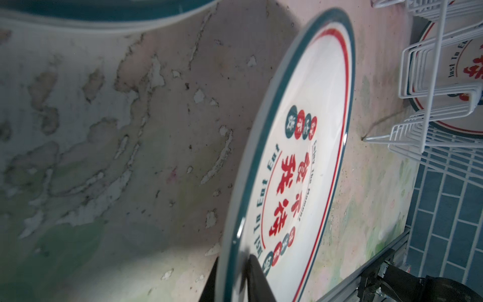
To line up with the foremost plate near (282, 195), the gripper must shift right.
